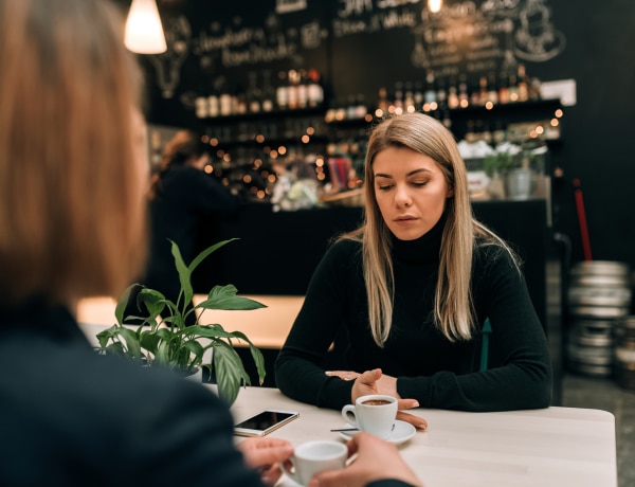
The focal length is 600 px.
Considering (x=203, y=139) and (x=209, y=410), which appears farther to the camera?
(x=203, y=139)

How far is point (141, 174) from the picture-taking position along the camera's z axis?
0.55 metres

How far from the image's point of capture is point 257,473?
501 millimetres

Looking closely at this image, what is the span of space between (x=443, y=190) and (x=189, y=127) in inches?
231

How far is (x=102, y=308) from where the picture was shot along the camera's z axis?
2869 mm

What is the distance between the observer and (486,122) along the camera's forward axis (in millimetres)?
5609

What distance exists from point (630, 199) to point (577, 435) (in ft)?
15.3

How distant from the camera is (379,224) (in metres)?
1.93

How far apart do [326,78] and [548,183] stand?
370 cm

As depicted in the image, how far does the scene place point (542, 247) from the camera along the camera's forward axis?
2.85m

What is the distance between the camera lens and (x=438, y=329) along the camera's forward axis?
68.5 inches

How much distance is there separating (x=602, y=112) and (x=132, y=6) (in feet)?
13.0

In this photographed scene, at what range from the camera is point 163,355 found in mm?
1124

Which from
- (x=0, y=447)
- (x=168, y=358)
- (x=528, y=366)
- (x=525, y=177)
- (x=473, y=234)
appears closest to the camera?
(x=0, y=447)

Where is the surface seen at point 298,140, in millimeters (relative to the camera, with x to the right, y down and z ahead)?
(-198, -1103, 6422)

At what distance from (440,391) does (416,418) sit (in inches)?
6.9

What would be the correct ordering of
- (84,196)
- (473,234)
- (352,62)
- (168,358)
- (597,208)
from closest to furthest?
(84,196) → (168,358) → (473,234) → (597,208) → (352,62)

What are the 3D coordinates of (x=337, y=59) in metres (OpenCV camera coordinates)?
(0.21, -1.95, 6.39)

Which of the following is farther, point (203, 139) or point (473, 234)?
point (203, 139)

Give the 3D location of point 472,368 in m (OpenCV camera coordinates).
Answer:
(0.48, 0.39, 1.87)

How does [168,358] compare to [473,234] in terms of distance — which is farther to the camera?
[473,234]

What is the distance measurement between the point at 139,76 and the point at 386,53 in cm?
593

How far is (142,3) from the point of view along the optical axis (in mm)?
3844
